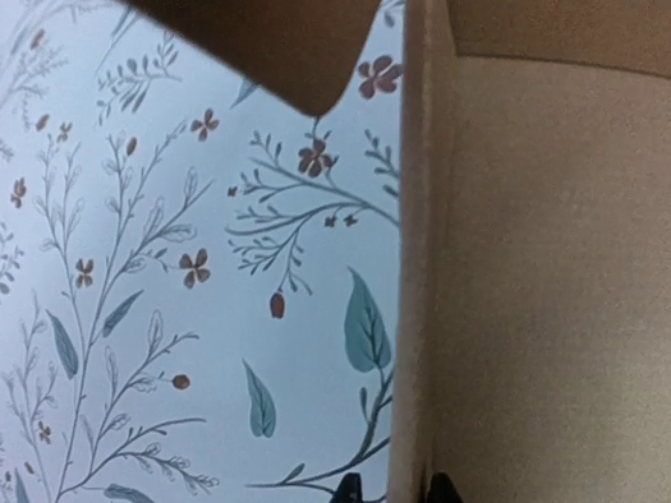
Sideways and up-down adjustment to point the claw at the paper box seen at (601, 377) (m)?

0.057 m right; 0.013 m up.

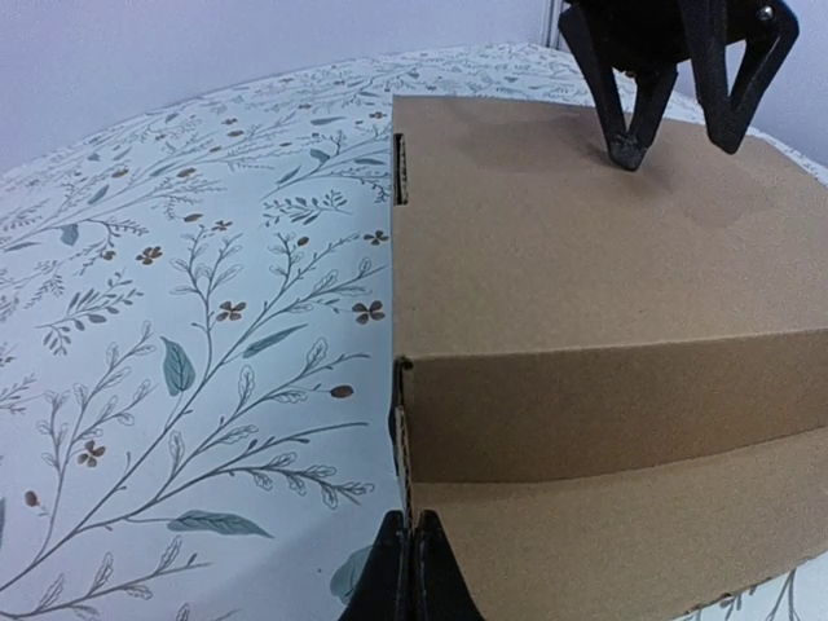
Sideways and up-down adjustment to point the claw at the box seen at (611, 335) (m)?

0.047 m right; 0.039 m up.

